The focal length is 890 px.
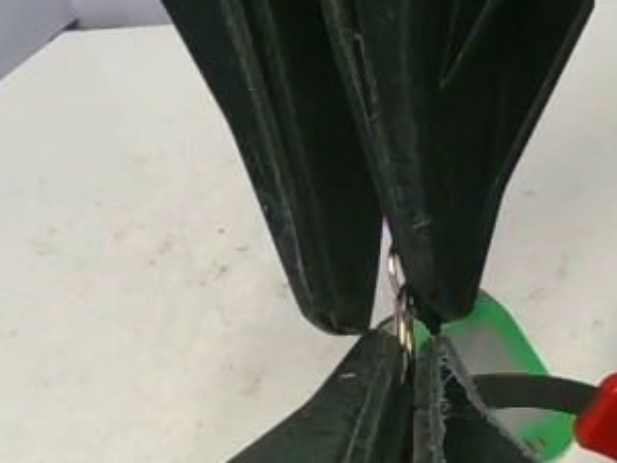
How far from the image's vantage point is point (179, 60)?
0.809m

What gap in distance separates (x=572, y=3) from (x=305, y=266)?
3.02 inches

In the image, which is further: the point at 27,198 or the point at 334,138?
the point at 27,198

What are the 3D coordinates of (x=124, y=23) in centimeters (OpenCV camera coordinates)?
(-19.3, -22.4, 100.4)

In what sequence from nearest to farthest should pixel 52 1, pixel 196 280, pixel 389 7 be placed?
1. pixel 389 7
2. pixel 196 280
3. pixel 52 1

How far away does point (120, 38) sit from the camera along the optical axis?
89.4cm

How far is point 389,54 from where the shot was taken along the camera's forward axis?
0.141 metres

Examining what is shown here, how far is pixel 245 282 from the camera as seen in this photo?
1.689 feet

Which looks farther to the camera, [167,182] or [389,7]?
[167,182]

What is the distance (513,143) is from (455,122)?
0.020 meters

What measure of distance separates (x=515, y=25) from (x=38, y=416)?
37.8 cm

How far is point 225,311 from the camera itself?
49.9 cm

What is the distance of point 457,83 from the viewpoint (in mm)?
150

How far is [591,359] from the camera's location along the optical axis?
391 millimetres

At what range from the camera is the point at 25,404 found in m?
0.483

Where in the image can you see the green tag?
(504,354)

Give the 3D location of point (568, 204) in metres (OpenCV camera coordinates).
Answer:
(0.148, -0.015, 0.488)

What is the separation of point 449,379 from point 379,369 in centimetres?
1.0
